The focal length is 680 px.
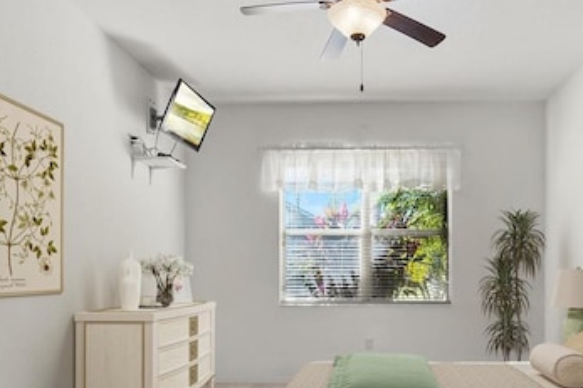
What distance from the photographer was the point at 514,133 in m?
6.60

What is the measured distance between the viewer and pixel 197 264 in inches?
269

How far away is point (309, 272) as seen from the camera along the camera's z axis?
6.78m

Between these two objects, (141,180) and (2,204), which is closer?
(2,204)

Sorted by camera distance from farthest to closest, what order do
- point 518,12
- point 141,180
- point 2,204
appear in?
1. point 141,180
2. point 518,12
3. point 2,204

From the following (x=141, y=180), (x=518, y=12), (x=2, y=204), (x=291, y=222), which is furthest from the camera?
(x=291, y=222)

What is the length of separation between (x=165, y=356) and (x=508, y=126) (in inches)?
158

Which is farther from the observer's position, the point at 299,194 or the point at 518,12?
the point at 299,194

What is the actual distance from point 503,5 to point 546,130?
2.54 m

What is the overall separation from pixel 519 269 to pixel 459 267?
0.58 meters

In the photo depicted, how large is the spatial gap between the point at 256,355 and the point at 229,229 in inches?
50.6

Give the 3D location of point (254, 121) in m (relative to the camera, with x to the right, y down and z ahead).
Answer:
(-0.36, -0.71, 6.91)

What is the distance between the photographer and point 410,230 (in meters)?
6.68

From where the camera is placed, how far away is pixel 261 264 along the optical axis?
6.78 m

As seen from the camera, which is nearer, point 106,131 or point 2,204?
point 2,204

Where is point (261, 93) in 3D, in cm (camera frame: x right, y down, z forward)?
(-27, -94, 656)

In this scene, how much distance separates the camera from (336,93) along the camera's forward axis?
21.3 feet

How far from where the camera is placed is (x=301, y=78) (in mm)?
6024

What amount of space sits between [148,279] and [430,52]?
2.77 meters

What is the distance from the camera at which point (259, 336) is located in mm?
6692

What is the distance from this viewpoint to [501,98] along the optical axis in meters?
6.55

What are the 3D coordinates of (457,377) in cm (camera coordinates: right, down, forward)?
(94, 104, 371)

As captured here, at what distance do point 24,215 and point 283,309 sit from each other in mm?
3328
